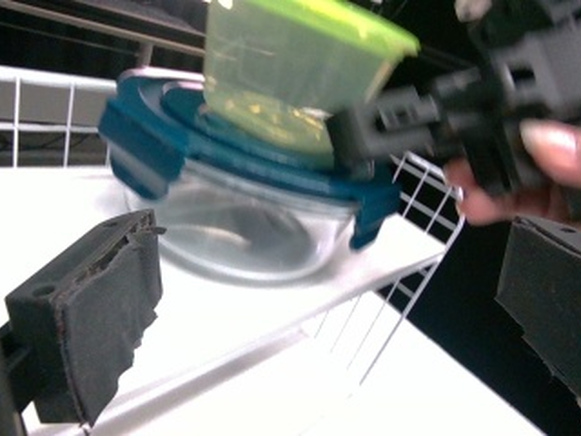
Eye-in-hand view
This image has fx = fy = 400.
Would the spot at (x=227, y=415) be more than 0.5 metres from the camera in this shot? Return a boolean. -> false
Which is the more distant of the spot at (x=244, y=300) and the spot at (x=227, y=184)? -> the spot at (x=244, y=300)
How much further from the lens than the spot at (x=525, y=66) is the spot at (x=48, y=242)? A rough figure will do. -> approx. 0.03 metres
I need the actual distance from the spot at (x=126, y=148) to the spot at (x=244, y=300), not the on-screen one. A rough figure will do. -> approx. 0.09 metres
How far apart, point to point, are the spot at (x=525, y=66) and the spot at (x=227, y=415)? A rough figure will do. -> approx. 0.33 metres
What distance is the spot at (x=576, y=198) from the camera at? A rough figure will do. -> approx. 0.20 metres
